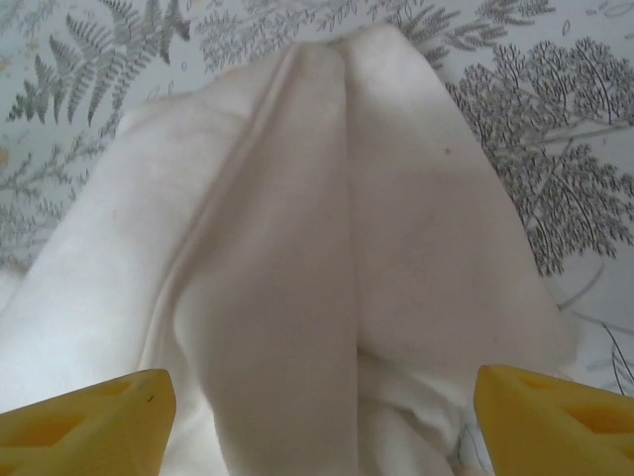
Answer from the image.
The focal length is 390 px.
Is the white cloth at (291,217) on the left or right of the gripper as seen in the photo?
left
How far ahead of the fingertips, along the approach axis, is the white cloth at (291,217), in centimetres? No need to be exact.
6
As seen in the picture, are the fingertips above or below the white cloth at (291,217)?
below
